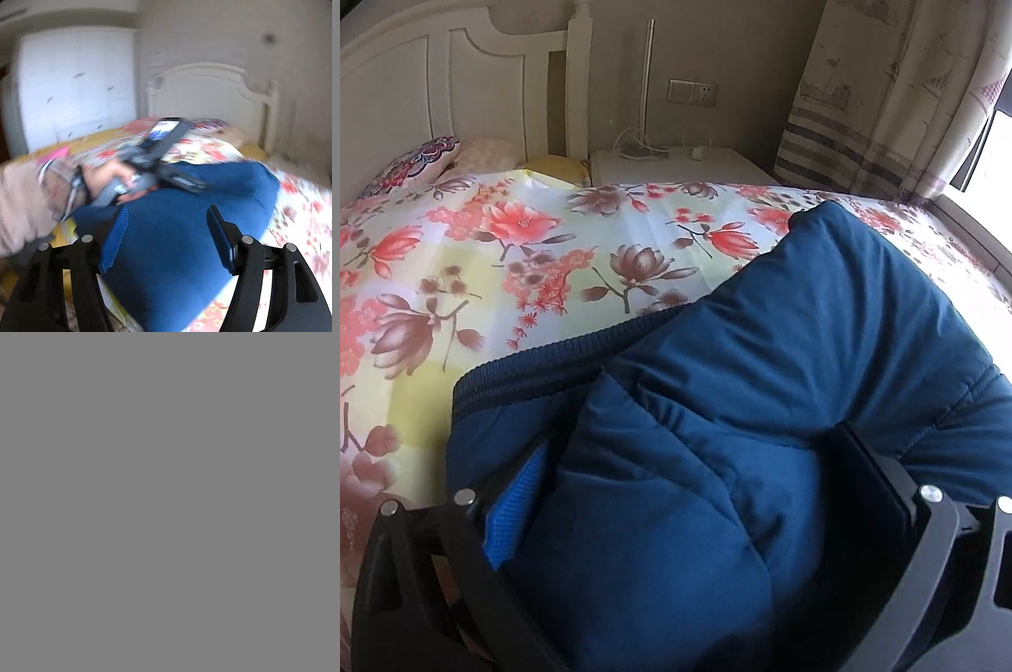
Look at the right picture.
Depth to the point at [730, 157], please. 96.4 centimeters
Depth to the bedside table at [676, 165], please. 84.3 centimeters
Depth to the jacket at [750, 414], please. 9.7 centimeters
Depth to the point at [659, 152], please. 90.9 centimeters
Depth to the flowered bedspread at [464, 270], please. 21.3 centimeters
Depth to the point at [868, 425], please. 10.5 centimeters
